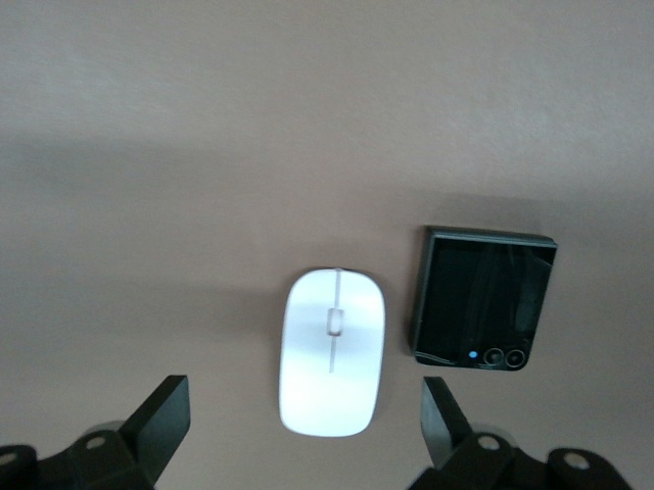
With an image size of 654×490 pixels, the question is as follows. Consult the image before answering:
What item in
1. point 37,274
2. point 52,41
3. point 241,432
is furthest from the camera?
point 241,432

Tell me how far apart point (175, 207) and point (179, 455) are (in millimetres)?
170

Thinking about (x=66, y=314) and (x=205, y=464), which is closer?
(x=66, y=314)

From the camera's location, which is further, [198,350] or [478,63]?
[198,350]

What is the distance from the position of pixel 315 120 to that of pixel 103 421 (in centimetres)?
23.6

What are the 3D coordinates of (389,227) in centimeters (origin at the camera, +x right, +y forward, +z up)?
(3.4, 23.0, 1.3)

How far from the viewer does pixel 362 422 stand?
0.783 feet

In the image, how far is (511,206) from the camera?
0.228 meters

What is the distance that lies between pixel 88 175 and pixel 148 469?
169 millimetres

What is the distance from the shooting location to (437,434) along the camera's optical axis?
127 millimetres

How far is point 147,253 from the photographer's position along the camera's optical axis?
23.1 centimetres

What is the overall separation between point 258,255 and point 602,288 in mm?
210

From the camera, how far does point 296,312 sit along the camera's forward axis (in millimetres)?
221

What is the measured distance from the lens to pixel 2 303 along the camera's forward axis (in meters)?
0.238

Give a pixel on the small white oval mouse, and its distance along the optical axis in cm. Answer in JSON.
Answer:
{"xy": [332, 351], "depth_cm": 22.2}

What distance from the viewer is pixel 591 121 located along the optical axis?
0.711 feet

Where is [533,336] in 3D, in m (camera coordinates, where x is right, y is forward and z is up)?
(0.120, 0.233, -0.051)

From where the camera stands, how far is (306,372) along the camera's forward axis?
22.6 centimetres
